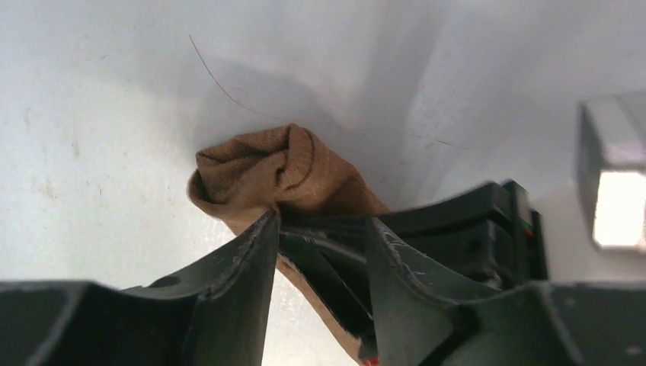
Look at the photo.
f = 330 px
Operator: What's the depth to the surface at x=16, y=122, in metres?
Robot: 0.145 meters or so.
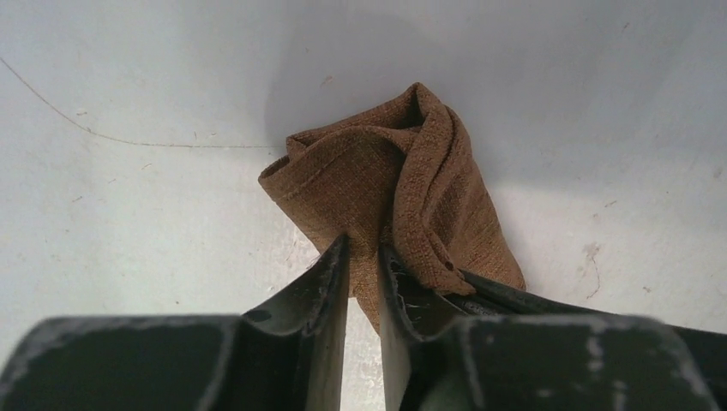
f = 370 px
Operator: What's the depth to the surface at x=369, y=49, in metres?
Robot: 0.141 meters or so.
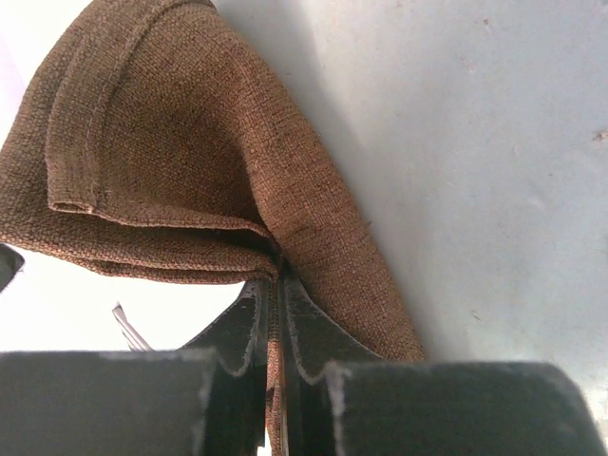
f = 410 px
Operator: What's the depth to the surface at x=493, y=267, in metres?
Robot: 0.094 meters or so.
